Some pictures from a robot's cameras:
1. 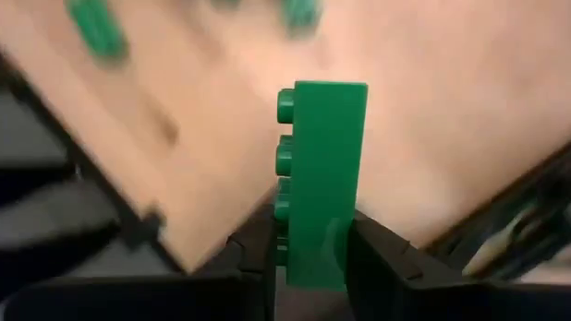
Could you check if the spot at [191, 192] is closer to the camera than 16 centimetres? No.
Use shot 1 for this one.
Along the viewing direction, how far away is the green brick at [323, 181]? Around 8.7 centimetres.
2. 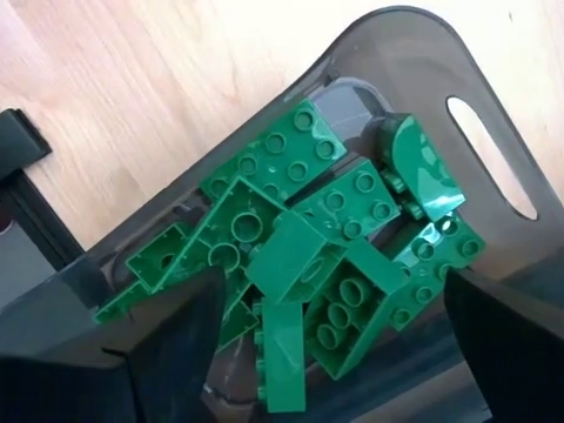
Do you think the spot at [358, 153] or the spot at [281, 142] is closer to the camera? The spot at [281, 142].
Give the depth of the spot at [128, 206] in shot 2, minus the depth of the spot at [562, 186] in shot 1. -6.1 centimetres.
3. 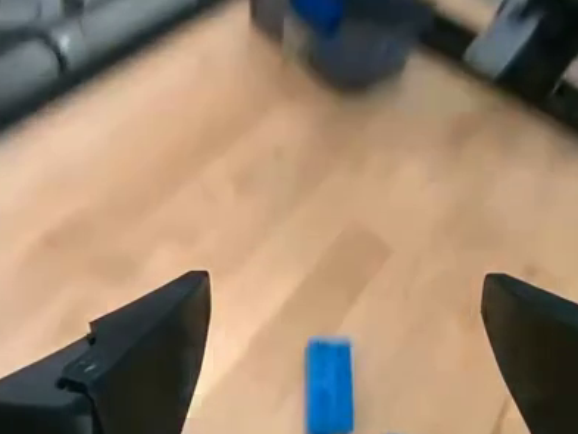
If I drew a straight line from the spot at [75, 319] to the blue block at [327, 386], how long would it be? Around 19.6 centimetres.
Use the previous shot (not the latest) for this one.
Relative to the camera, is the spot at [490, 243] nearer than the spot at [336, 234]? No.
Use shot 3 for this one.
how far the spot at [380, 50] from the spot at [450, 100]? Around 12.3 centimetres.
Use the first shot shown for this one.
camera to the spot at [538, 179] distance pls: Around 28.1 centimetres.
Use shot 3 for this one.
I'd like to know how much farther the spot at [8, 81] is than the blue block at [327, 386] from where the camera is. Around 122.3 centimetres.
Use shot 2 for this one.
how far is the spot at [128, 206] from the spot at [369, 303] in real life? Around 13.2 centimetres.
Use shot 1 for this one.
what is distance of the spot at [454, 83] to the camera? Around 29.2 centimetres.
